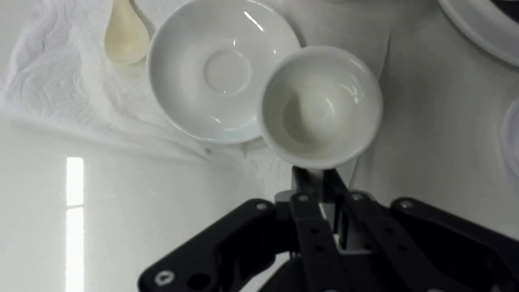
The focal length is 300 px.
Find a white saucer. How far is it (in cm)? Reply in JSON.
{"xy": [227, 72], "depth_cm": 23.6}
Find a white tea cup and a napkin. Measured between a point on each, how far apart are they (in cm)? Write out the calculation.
White tea cup: pixel (320, 107), depth ≈ 18.9 cm
Napkin: pixel (61, 81), depth ≈ 23.6 cm
Offset in the image plane ≈ 19.7 cm
Depth offset = 23.6 - 18.9 = 4.7 cm
Distance = √(offset in the image plane² + depth offset²) = √(19.7² + 4.7²) = 20.3 cm
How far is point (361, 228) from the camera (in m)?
0.105
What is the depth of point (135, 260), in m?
0.225
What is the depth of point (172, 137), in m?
0.235
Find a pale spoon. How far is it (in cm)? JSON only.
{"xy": [127, 40], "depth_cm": 23.7}
